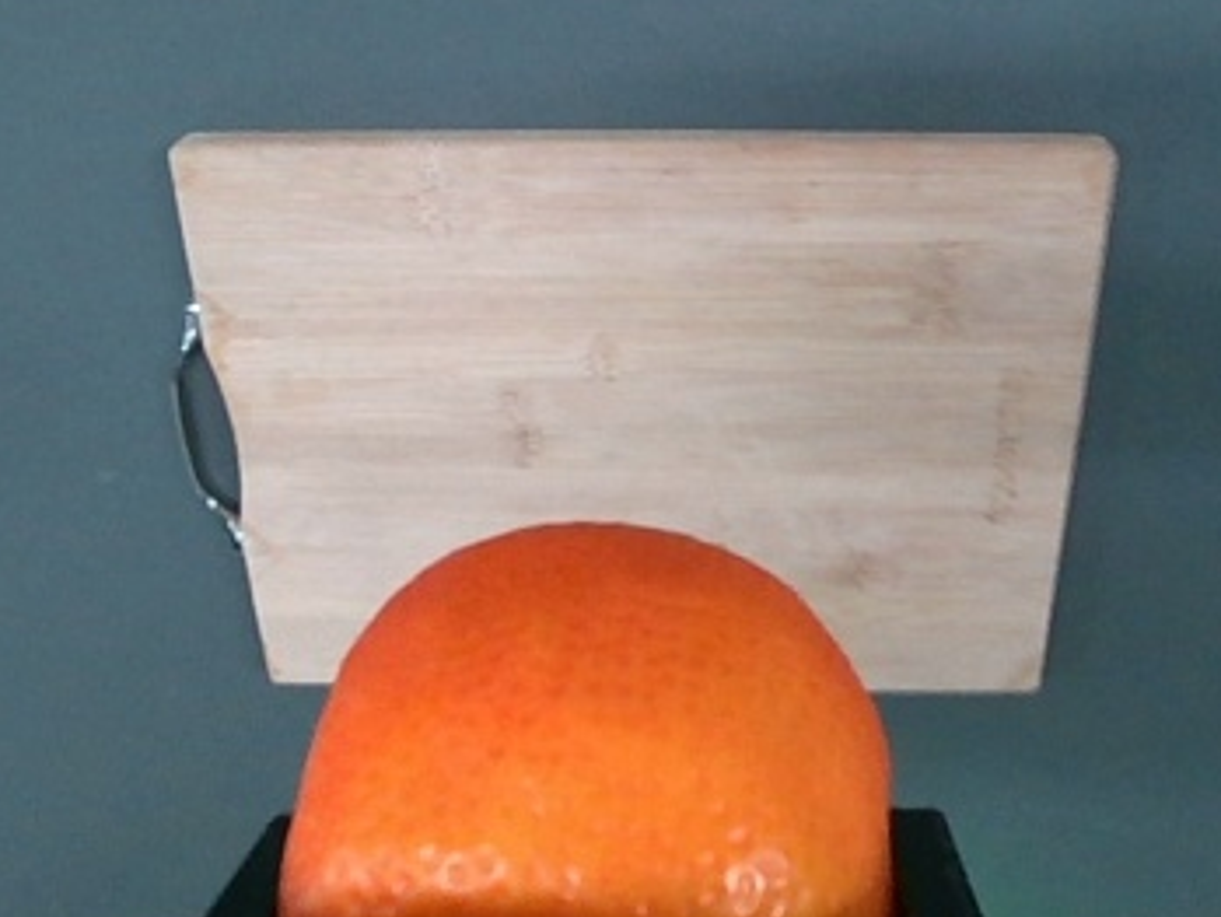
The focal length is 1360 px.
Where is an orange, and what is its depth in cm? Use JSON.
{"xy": [589, 911], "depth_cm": 12.3}
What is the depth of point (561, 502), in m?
0.538
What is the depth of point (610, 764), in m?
0.128
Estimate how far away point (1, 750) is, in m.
0.618
